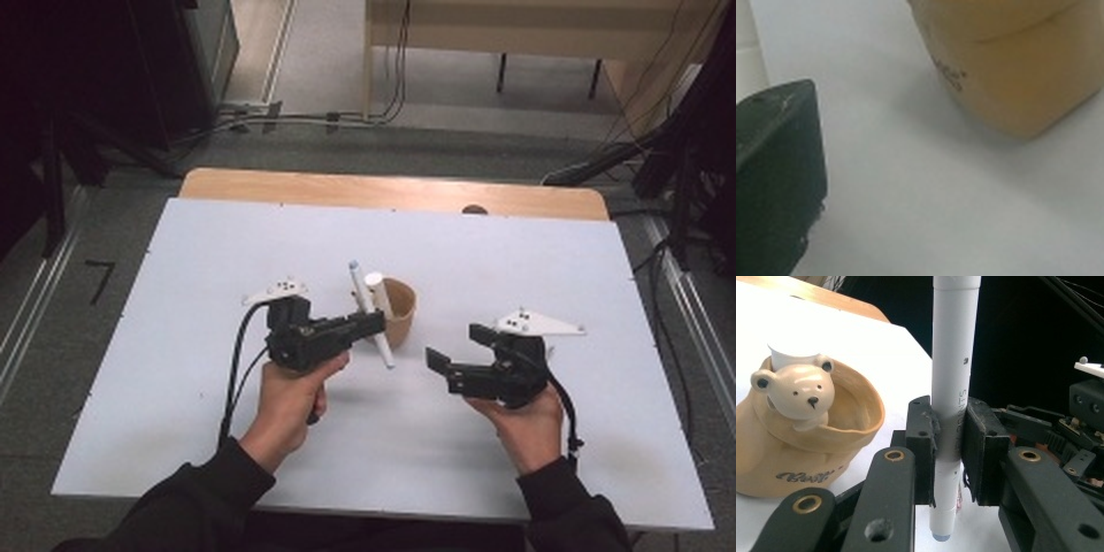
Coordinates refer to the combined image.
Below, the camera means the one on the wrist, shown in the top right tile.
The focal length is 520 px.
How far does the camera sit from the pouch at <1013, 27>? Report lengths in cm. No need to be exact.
16 cm.

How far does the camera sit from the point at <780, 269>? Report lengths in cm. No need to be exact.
8 cm.

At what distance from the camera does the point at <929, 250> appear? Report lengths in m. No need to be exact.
0.20 m.

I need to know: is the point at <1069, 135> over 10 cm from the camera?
Yes.

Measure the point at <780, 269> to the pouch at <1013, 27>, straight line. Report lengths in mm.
109 mm.

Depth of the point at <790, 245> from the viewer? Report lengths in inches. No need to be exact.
3 in.

